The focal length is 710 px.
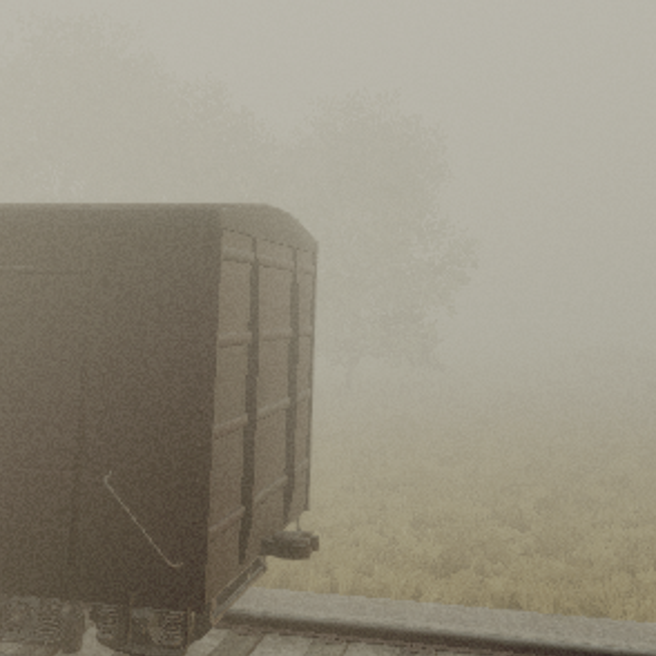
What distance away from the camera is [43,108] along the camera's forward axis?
3092 centimetres

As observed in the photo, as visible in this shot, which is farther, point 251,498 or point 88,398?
point 251,498

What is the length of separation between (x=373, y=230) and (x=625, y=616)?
22233 mm

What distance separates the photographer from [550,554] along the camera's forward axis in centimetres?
1332

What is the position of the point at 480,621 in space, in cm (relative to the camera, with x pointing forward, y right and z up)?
(989, 206, -376)

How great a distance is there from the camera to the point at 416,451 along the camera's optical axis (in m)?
21.4

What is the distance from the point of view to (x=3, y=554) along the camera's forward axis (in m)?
7.55

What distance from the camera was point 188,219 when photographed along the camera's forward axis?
693cm

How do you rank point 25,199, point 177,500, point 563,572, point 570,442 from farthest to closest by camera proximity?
point 25,199, point 570,442, point 563,572, point 177,500

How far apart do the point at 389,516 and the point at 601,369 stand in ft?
114

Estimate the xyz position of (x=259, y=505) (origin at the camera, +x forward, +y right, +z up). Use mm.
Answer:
(8505, -712, -1914)

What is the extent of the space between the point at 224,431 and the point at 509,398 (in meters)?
26.7

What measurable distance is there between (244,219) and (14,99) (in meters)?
28.1

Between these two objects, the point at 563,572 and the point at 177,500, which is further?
the point at 563,572

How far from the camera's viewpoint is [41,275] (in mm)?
7398

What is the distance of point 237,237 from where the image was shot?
7.42m

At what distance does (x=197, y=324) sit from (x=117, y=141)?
84.1ft

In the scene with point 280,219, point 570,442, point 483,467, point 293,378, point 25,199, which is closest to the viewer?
point 280,219

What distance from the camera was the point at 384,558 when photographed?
44.2 feet

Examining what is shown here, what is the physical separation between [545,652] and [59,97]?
98.4ft

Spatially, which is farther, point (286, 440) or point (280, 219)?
point (286, 440)

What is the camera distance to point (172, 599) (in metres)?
7.10

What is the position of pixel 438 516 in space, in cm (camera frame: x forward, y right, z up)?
(1509, 232, -371)
